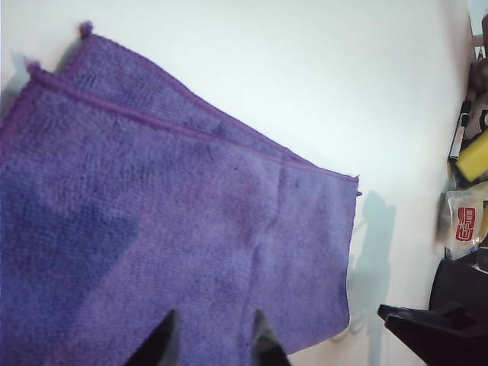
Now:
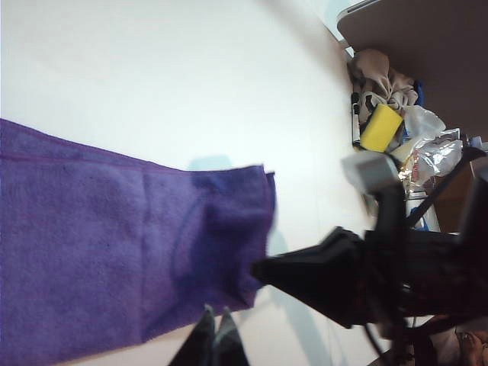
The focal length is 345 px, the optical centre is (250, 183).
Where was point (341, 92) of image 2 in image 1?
[458, 97]
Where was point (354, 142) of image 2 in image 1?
[450, 158]
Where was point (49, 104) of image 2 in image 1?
[206, 47]
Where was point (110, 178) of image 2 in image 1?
[252, 172]
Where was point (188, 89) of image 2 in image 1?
[342, 61]
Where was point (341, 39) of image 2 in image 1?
[478, 34]
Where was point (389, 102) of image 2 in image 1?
out of view
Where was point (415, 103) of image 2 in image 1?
out of view
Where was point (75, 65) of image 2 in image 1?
out of view
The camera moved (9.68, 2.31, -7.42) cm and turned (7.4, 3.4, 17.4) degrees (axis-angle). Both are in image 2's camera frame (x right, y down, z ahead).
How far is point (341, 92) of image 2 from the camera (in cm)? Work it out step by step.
Same point in image 1: (458, 97)
Lens distortion: small
Corrected for the turn = (458, 97) rotated by (-7.4, -3.4, -17.4) degrees = (399, 93)
Shift in x = 399 - 341 = 58 px
Pixels from centre = 399 - 250 = 149 px
Depth = (focal length · move right - pixels from centre · move ahead) / shift = (345 · 9.68 - 149 · (-7.42)) / 58 = (3339.6 - (-1105.58)) / 58 = 4445.18 / 58 = 76.6 cm
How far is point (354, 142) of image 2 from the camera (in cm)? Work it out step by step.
Same point in image 1: (450, 158)
Lens distortion: small
Corrected for the turn = (450, 158) rotated by (-7.4, -3.4, -17.4) degrees = (413, 149)
Shift in x = 413 - 354 = 59 px
Pixels from centre = 413 - 250 = 163 px
Depth = (focal length · move right - pixels from centre · move ahead) / shift = (345 · 9.68 - 163 · (-7.42)) / 59 = (3339.6 - (-1209.46)) / 59 = 4549.06 / 59 = 77.1 cm
